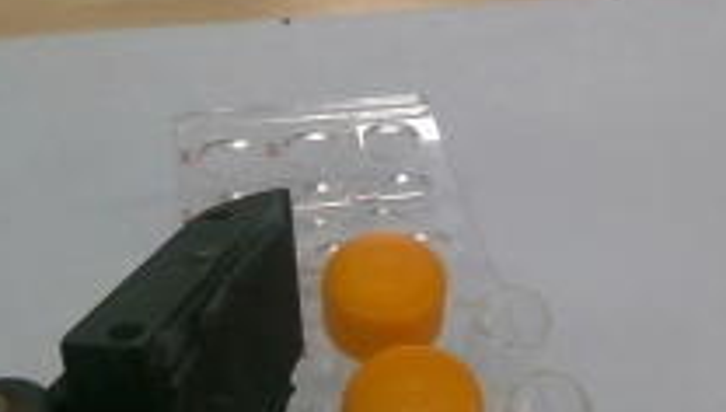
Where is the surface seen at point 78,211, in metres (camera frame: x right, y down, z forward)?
(-0.107, 0.002, 0.316)

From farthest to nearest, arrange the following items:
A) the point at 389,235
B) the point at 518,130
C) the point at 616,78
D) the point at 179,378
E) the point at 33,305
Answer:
the point at 616,78 > the point at 518,130 > the point at 33,305 > the point at 389,235 > the point at 179,378

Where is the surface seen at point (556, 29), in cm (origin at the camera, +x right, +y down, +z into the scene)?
(10.9, -10.0, 41.8)

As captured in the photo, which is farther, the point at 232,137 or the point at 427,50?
the point at 427,50

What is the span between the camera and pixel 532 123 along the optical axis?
355 mm

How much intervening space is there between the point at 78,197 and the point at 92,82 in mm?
78

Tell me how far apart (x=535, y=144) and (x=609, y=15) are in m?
0.137

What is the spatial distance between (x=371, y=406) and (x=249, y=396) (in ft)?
0.104

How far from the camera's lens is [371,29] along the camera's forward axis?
415mm

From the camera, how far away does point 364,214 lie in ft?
0.701

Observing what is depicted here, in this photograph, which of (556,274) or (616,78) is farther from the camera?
(616,78)

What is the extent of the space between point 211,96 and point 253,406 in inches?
11.84

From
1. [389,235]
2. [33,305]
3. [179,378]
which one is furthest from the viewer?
[33,305]

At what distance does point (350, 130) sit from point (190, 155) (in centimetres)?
4.7

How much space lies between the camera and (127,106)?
1.195ft

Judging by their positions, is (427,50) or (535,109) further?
(427,50)

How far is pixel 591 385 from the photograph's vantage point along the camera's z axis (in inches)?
9.82

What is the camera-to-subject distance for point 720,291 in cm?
27.8

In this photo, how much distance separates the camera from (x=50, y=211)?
1.038 feet

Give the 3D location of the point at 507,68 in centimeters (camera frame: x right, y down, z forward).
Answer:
(7.6, -7.2, 38.9)

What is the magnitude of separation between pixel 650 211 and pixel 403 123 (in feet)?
0.437

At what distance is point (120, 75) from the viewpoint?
0.382 meters

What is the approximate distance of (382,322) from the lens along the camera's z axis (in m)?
0.122
